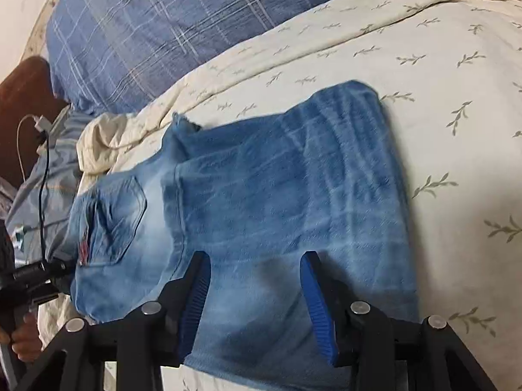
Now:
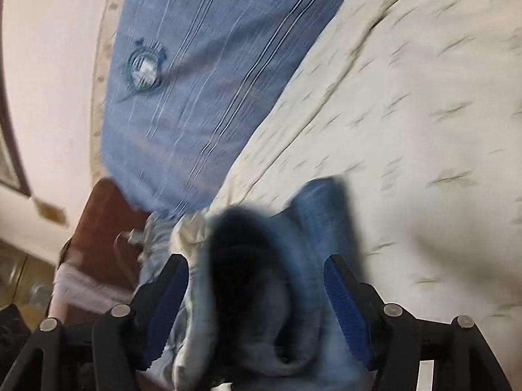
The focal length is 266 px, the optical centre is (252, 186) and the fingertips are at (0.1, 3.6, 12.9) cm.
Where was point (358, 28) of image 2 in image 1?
out of view
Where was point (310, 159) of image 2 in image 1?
[323, 78]
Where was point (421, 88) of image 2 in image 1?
[502, 60]
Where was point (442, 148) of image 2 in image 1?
out of view
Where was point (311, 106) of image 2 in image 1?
[336, 34]
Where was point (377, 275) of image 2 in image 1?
[426, 216]
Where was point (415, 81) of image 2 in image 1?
[495, 53]
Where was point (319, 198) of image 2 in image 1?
[370, 99]
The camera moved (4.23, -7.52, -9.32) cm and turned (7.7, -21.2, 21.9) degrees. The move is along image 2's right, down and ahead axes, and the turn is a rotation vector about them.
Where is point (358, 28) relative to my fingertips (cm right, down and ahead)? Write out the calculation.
Match in image 1: out of view, so can't triangulate
Estimated depth ≈ 24.2 cm
Right of the camera ≈ 11.9 cm
Down from the camera ≈ -17.8 cm
From the fingertips = (right, down, depth) - fingertips = (11.9, -17.8, 24.2) - (0.1, 3.6, 12.9) = (11.8, -21.4, 11.3) cm
Between the fingers? no
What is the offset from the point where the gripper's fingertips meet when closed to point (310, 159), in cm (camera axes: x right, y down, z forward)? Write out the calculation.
Match in image 1: (323, 78)
Lens distortion: too large to triangulate
Estimated depth ≈ 30.3 cm
Right of the camera = (x - centre x) * depth / focal length = (310 - 252) * 30.3 / 266 = 6.6 cm
Down from the camera = (y - centre y) * depth / focal length = (159 - 186) * 30.3 / 266 = -3.1 cm
From the fingertips = (right, down, depth) - fingertips = (6.6, -3.1, 30.3) - (0.1, 3.6, 12.9) = (6.5, -6.7, 17.4) cm
Between the fingers? no
